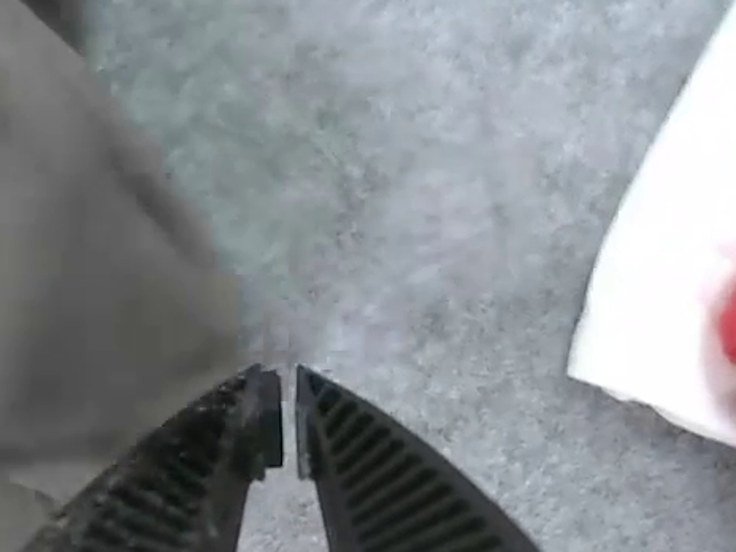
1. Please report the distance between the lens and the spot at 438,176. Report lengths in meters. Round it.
Around 0.16 m.
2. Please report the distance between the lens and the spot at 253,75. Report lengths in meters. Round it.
Around 0.15 m.
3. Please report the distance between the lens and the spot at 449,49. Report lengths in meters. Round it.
Around 0.16 m.
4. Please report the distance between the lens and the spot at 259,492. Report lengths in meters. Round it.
Around 0.18 m.
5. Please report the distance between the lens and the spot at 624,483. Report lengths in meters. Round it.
Around 0.20 m.
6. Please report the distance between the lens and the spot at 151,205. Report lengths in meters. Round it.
Around 0.15 m.
